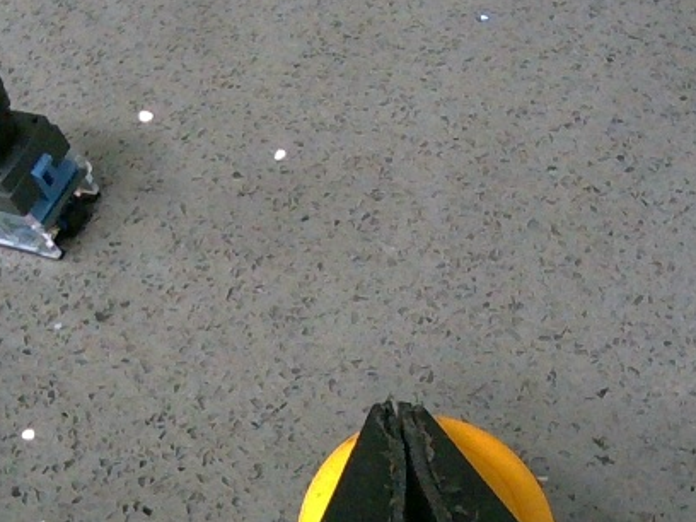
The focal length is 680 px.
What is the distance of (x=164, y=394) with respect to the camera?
0.638 feet

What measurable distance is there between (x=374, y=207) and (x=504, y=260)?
4.5 cm

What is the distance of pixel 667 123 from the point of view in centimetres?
23.6

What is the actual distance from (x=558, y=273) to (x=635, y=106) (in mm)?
76

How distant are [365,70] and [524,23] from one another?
2.57 inches

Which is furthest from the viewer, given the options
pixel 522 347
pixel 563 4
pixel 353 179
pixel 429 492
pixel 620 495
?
pixel 563 4

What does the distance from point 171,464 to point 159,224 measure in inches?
3.25

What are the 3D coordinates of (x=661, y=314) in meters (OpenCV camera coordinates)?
(0.090, 0.016, 0.199)

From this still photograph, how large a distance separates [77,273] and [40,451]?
0.059 metres

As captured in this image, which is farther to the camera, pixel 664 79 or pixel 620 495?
pixel 664 79

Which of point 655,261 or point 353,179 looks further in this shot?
point 353,179

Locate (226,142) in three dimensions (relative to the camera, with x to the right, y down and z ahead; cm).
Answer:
(-4.4, -4.3, 24.4)

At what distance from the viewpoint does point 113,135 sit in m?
0.250

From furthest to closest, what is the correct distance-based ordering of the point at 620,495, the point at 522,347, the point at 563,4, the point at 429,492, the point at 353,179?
1. the point at 563,4
2. the point at 353,179
3. the point at 522,347
4. the point at 620,495
5. the point at 429,492

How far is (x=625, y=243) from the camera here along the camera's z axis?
0.695 ft

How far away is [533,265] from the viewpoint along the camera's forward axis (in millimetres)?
210

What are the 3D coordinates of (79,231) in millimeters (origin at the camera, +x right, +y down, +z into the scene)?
(-92, -10, 227)

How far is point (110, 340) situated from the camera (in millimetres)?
205

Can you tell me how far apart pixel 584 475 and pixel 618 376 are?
30mm

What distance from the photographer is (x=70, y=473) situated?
0.184 m

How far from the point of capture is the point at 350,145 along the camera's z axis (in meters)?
0.240

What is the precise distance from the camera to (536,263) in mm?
210
